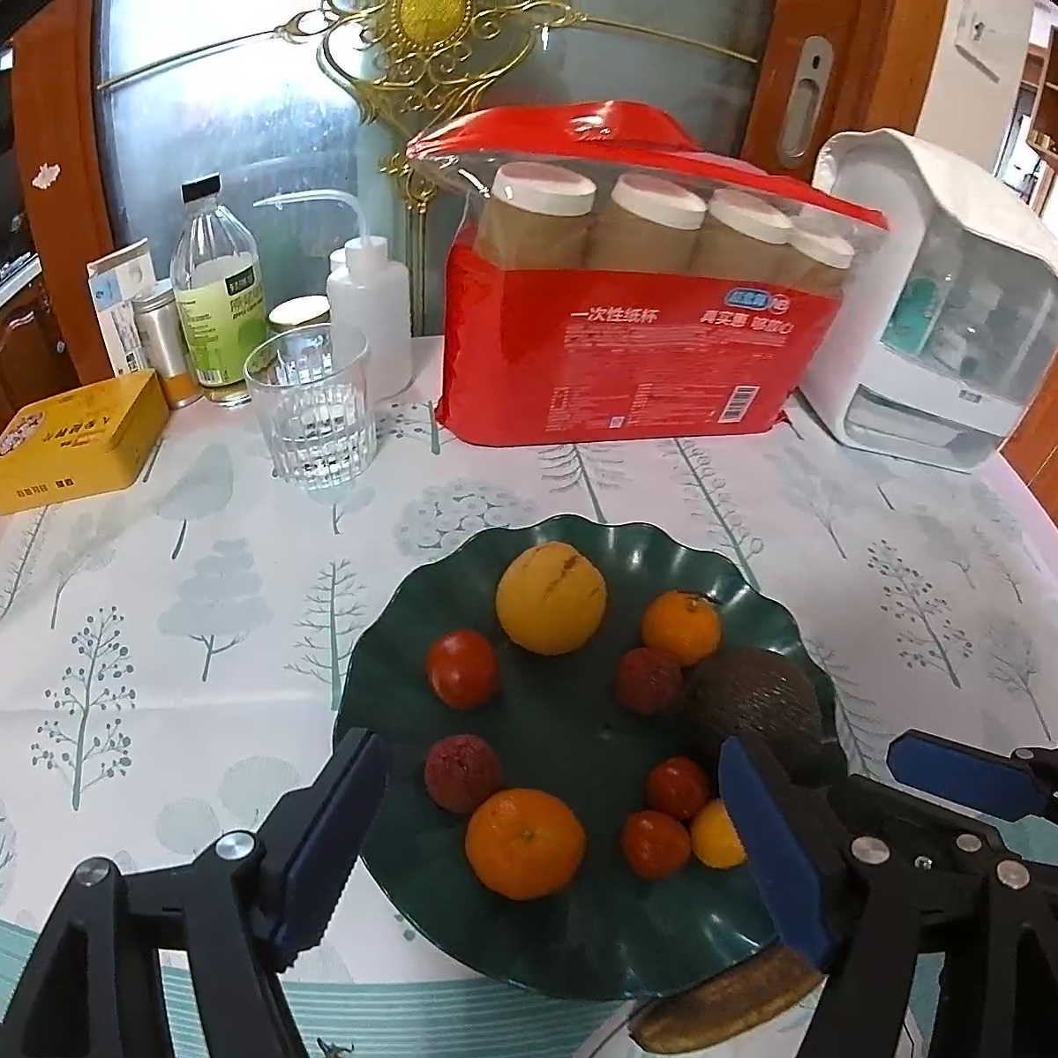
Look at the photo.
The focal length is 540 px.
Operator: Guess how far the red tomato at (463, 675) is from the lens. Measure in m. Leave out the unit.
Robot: 0.239
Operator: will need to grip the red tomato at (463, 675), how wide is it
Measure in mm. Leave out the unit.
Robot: 32
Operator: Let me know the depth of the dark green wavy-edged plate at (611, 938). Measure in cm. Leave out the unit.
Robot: 19.1
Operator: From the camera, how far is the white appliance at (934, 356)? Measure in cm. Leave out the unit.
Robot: 34.5
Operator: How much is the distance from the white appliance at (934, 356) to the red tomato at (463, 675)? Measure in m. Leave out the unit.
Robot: 0.457
